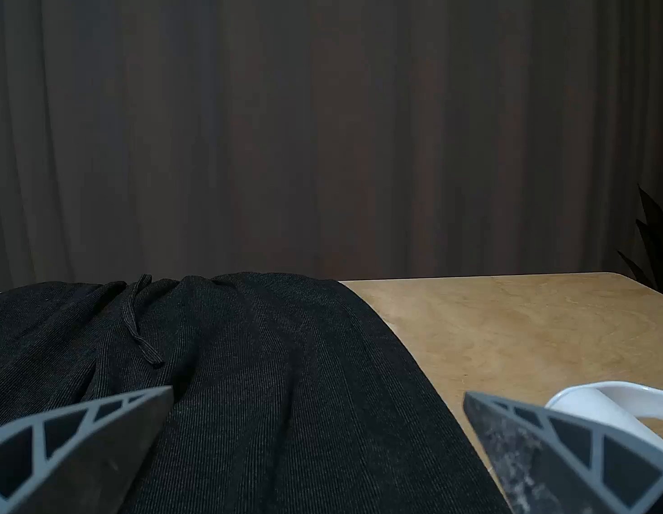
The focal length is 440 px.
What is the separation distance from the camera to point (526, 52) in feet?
3.34

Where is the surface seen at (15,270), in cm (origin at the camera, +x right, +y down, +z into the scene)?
(-87.8, 3.3, 112.9)

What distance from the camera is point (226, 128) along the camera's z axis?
1.10 meters

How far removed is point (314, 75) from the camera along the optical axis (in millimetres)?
1066

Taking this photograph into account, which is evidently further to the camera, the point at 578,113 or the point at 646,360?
the point at 578,113

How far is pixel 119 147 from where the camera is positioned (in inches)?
42.92

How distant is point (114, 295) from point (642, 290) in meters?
0.58

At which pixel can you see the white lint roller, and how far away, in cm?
(655, 408), 20.8 cm

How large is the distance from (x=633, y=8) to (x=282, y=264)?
1.12 metres

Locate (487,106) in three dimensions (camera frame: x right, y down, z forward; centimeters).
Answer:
(38.1, -36.7, 105.8)

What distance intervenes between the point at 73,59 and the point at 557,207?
1.28m

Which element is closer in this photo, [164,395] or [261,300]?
[164,395]

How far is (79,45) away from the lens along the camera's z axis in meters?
1.01

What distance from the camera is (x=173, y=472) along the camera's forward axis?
0.21 metres

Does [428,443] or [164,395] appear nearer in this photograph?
[164,395]

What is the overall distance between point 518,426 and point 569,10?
1.23 meters

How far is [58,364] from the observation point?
0.31 m

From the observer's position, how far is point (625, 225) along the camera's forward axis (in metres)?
1.12
